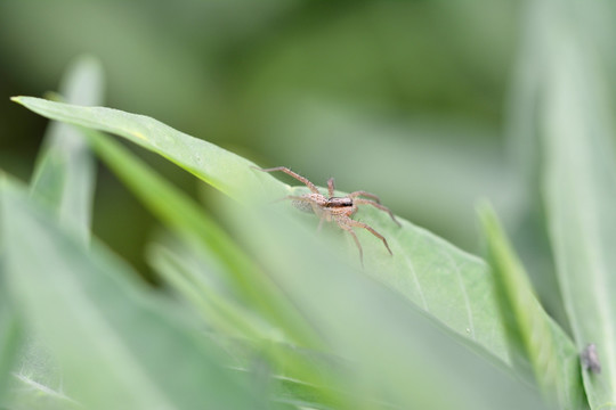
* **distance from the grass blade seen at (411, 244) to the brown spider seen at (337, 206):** 4 cm
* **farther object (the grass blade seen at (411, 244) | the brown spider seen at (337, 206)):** the brown spider
